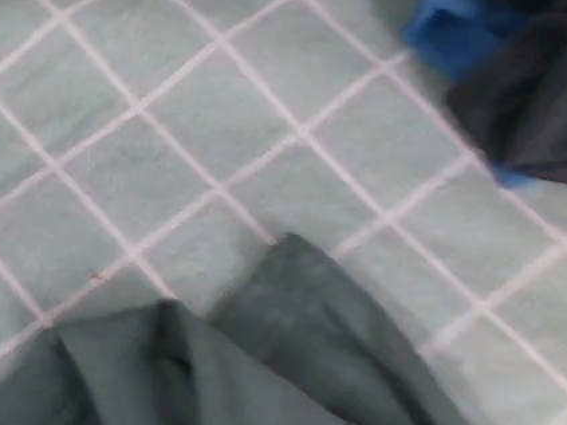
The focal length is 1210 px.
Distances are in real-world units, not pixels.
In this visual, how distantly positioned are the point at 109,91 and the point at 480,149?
13.8cm

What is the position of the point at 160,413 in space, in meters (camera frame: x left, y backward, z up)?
(0.039, -0.387, -0.065)

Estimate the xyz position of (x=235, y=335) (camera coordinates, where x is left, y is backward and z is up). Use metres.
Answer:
(0.016, -0.415, -0.042)

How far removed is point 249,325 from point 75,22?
13.9 centimetres

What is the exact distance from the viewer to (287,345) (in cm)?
41.4

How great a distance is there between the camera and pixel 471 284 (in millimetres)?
435

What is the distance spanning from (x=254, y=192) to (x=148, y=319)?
0.07 meters

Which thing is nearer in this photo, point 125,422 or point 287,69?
point 125,422

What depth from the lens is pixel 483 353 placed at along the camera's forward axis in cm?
42.3

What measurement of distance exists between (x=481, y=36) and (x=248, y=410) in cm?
17.3

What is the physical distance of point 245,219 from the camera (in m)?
0.44

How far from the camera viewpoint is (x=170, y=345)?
396 millimetres

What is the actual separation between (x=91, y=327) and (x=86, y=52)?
0.12 meters

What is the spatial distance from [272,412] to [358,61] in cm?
15.8

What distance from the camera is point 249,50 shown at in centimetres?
46.7

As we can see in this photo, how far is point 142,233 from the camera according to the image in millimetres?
434

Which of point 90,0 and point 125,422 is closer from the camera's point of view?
point 125,422

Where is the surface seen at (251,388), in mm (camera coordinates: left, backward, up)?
(10, -374, -54)

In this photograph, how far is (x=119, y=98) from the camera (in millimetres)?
459

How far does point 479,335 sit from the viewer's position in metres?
0.43
